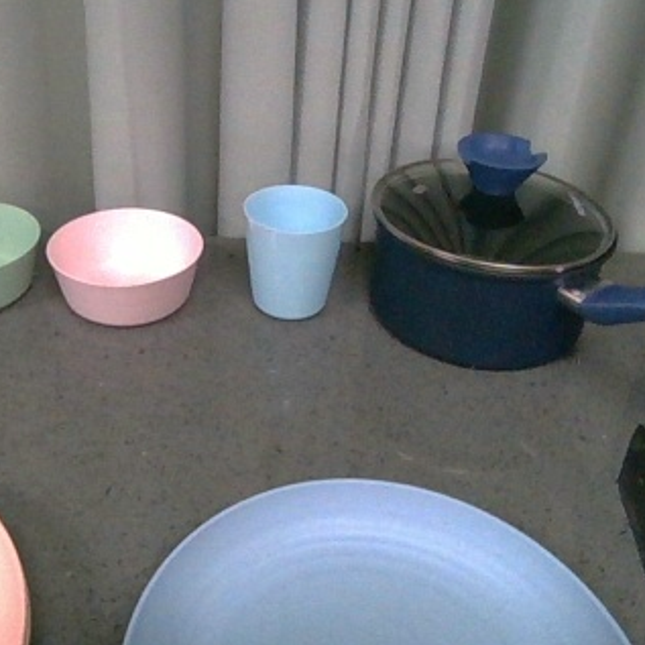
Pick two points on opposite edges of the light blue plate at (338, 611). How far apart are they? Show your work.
True span ≈ 21.2 cm
Edges: (135, 612), (607, 612)
Span in the image = 607 - 135 = 472 px
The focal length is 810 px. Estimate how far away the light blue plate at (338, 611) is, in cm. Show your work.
Distance = focal length · true span / span in the image = 810 · 21.2 / 472 = 36.4 cm
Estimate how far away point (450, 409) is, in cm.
51.9
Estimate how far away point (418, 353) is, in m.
0.571
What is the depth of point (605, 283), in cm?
50.9
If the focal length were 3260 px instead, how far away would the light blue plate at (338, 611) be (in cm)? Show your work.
Distance = focal length · true span / span in the image = 3260 · 21.2 / 472 = 146.4 cm
